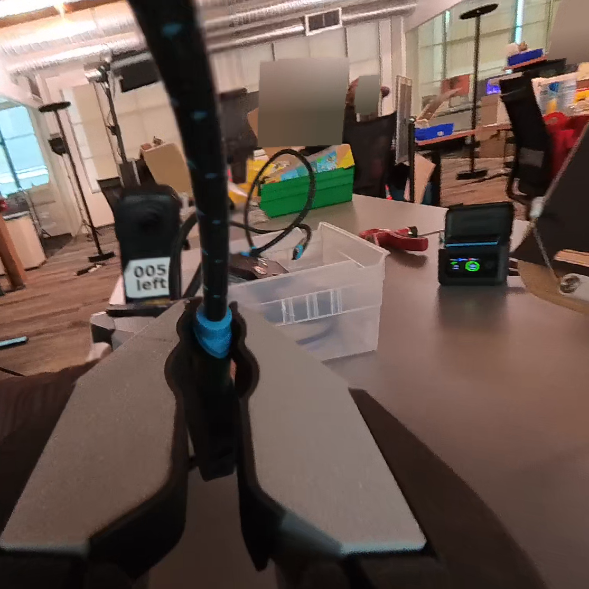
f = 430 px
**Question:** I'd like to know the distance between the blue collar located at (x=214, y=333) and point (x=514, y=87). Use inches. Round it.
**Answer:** Approximately 115 inches.

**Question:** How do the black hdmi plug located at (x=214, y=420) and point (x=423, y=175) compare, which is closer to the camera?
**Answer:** The black hdmi plug located at (x=214, y=420) is the nearer one.

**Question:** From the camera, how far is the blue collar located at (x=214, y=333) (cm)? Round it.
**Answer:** 12 centimetres, roughly.

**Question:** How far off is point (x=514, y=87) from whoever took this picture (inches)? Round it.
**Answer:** That's 103 inches.

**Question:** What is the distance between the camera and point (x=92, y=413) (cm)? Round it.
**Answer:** It's about 8 centimetres away.

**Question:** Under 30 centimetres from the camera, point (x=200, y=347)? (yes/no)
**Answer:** yes

